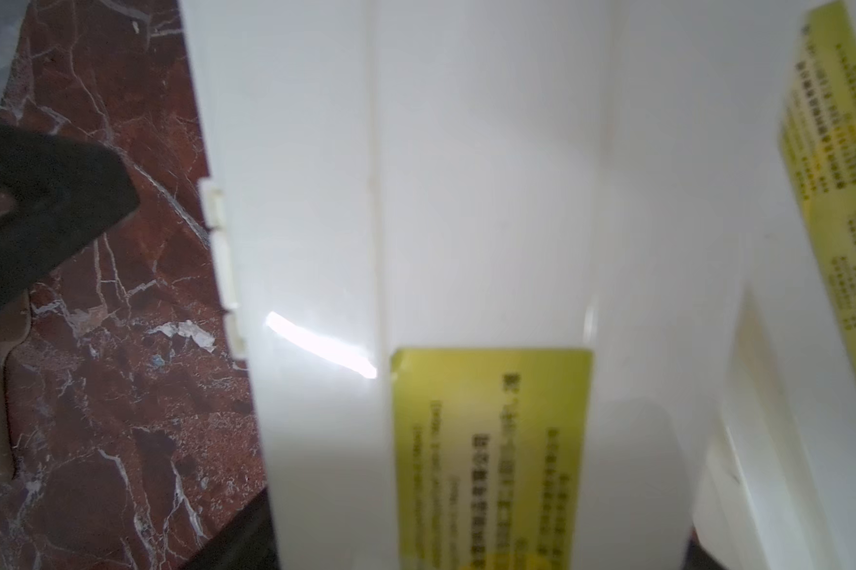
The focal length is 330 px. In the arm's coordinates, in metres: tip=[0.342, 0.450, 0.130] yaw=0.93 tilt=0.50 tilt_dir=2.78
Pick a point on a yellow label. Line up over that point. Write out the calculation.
Yellow label: pixel (835, 146)
Spot straight below the gripper: (477, 380)
Gap right in the image: about 0.120 m
Gap up in the image: about 0.096 m
Image right, in the arm's axes = (cos(yaw), sin(yaw)) = (cos(0.93), sin(0.93)) = (0.598, 0.802)
Image up, in the arm's axes = (-sin(yaw), cos(yaw)) = (-0.802, 0.598)
Move = gap right * image right + gap up * image up = 0.120 * (0.598, 0.802) + 0.096 * (-0.802, 0.598) = (-0.005, 0.154) m
New position = tip + move = (0.342, 0.450) + (-0.005, 0.154) = (0.337, 0.604) m
Distance to move = sqrt((-0.005)^2 + 0.154^2) = 0.154 m
Lined up before the move (within 0.02 m)? 0.154 >= 0.02, so no
